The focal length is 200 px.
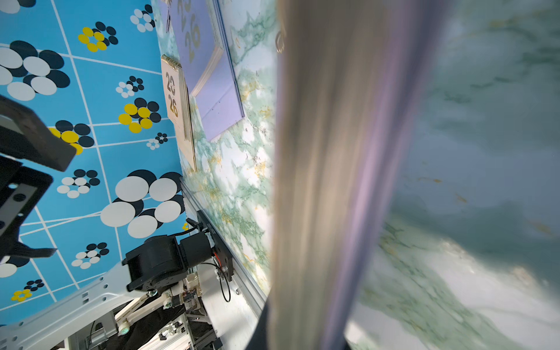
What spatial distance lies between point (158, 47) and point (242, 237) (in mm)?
549

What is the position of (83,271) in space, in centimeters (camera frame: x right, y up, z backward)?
(-61.1, -27.4, -57.7)

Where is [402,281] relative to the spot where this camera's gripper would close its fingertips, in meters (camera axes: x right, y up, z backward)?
(0.067, -0.012, -0.024)

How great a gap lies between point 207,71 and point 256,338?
28.0cm

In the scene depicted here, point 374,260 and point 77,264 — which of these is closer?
point 374,260

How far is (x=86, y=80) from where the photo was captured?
0.469 metres

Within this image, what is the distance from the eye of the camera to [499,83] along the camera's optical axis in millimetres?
74

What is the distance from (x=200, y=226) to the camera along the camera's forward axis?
0.448m

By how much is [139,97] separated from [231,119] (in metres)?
0.471

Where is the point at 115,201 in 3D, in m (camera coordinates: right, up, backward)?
(-0.514, -0.083, -0.572)

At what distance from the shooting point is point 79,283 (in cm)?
58.2

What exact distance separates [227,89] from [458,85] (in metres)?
0.222

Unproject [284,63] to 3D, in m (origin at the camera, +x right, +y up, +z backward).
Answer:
(-0.005, 0.078, -0.152)

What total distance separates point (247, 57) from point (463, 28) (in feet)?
0.561

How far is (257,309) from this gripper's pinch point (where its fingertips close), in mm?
279

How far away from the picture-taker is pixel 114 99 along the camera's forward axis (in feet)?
1.668

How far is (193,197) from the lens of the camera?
0.497m

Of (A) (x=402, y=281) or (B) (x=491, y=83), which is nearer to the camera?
(B) (x=491, y=83)

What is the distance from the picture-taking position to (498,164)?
0.257 feet

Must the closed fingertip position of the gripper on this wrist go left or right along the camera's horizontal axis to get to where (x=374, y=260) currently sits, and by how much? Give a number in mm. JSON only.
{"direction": "right", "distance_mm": 56}

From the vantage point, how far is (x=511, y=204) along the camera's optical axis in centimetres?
7.8

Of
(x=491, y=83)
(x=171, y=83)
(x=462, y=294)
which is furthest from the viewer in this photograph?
(x=171, y=83)

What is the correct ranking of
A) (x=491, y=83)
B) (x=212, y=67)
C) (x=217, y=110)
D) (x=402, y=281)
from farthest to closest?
(x=217, y=110)
(x=212, y=67)
(x=402, y=281)
(x=491, y=83)

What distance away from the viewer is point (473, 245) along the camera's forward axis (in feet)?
0.293

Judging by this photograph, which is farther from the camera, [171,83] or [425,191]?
[171,83]

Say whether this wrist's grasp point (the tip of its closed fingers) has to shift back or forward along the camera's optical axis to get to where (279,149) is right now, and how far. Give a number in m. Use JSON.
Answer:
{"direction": "forward", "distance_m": 0.078}

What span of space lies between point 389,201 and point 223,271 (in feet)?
1.210
